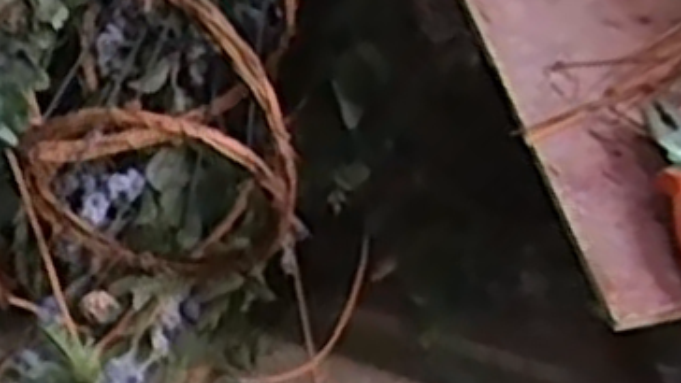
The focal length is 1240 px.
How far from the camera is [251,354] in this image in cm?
120.9

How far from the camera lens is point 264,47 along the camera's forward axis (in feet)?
3.392

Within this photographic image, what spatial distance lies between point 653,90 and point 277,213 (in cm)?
27.5

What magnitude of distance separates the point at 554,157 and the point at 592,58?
0.091m

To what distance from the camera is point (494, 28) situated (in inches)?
33.23

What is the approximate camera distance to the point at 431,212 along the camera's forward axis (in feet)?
3.477

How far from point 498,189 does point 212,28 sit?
34.5cm

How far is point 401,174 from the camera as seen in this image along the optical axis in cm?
104.1

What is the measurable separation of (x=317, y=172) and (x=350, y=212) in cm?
4.6

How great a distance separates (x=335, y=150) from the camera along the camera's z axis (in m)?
1.021

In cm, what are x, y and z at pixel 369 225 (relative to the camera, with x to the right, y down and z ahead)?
(2.4, 2.8, 105.6)

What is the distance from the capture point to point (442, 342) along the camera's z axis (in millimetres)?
1181

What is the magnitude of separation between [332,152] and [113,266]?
201mm

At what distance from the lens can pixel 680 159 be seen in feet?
2.453

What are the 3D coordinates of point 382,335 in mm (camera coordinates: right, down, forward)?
(40, 137, 1188)

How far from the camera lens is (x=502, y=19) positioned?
0.851 m

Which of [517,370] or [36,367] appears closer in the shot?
[36,367]

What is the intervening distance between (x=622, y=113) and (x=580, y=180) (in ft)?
0.192

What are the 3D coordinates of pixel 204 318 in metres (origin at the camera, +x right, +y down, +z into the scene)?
(-0.107, 0.099, 0.970)

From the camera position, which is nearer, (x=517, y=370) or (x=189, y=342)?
(x=189, y=342)
